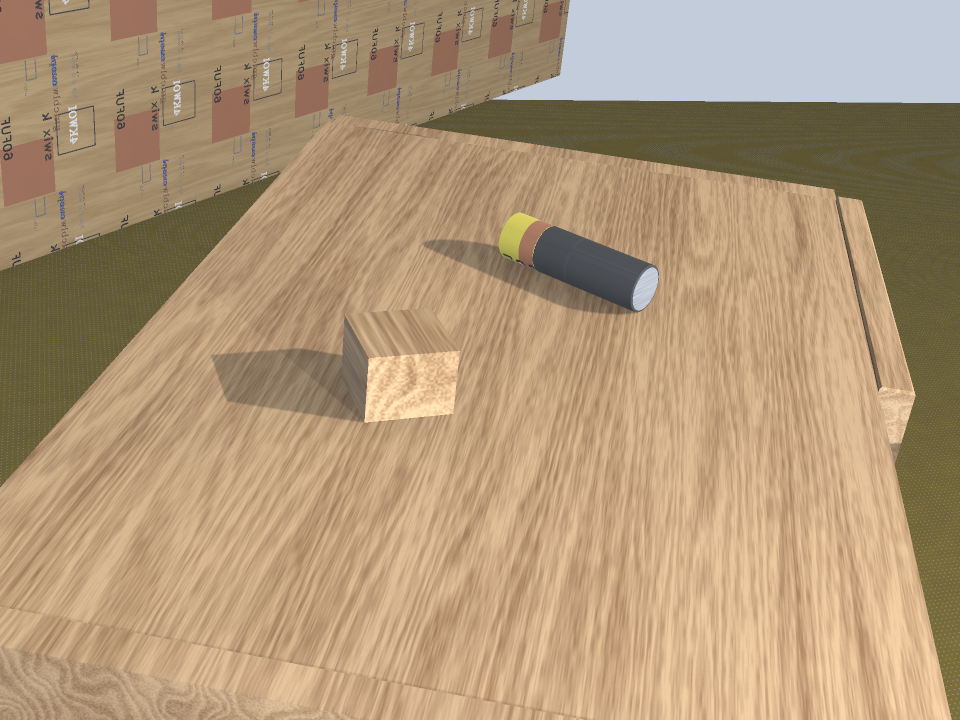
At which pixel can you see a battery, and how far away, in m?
(579, 262), 0.539 m

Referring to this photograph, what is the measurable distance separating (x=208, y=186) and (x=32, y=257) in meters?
0.671

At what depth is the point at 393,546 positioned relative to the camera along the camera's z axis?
1.251 ft

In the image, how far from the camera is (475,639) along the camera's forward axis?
34.9 centimetres

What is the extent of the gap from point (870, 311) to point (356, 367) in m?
0.245

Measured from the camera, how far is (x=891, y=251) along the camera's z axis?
13.849 ft

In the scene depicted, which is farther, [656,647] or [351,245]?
[351,245]

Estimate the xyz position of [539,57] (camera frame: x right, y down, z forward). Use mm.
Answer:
(252, -1279, 5439)

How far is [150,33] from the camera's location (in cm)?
360.7

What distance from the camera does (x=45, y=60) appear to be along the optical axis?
10.965 feet

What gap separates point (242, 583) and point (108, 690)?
0.156ft

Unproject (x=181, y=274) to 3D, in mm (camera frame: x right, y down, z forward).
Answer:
(-823, -236, 3549)

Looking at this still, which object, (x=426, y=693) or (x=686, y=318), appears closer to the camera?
(x=426, y=693)

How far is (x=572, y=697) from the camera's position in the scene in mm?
333

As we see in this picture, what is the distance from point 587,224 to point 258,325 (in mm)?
191

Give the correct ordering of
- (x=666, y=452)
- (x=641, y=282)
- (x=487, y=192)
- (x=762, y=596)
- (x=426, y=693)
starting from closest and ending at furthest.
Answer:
(x=426, y=693), (x=762, y=596), (x=666, y=452), (x=641, y=282), (x=487, y=192)

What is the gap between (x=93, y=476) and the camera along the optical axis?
0.397m

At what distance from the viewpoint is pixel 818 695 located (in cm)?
34.3
